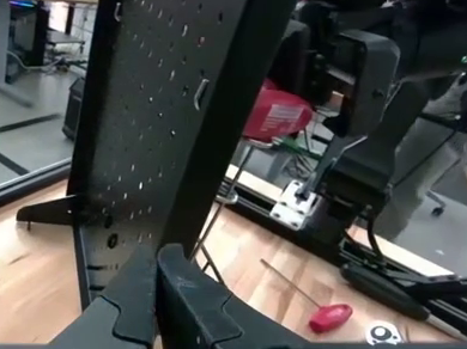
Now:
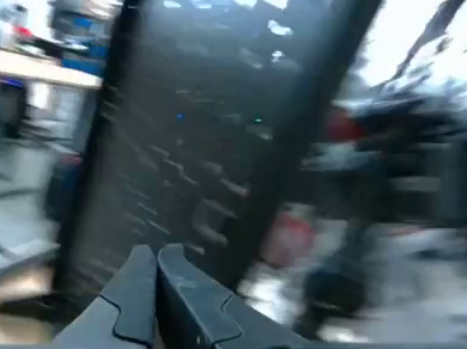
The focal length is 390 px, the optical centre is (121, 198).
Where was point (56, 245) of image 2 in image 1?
[74, 152]
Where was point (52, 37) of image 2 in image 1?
out of view
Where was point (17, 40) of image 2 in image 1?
out of view
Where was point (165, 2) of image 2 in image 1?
out of view
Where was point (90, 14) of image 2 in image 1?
out of view
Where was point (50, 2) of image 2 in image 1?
out of view
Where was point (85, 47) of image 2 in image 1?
out of view
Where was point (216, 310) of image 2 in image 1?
on the gripper
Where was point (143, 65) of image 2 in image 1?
out of view
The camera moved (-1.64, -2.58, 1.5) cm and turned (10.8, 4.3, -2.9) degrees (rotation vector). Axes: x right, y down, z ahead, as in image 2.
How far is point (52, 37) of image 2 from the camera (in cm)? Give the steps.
Same point in image 1: out of view, so can't triangulate
Depth ≈ 400.0 cm
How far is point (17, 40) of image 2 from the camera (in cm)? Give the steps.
Same point in image 1: out of view, so can't triangulate
Depth ≈ 373.1 cm
